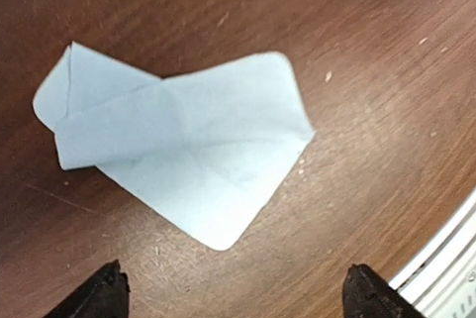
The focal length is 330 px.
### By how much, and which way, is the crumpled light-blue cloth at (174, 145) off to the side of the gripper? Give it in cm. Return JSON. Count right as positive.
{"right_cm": -3.2}

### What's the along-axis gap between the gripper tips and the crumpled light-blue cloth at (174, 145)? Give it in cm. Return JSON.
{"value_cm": 8.5}

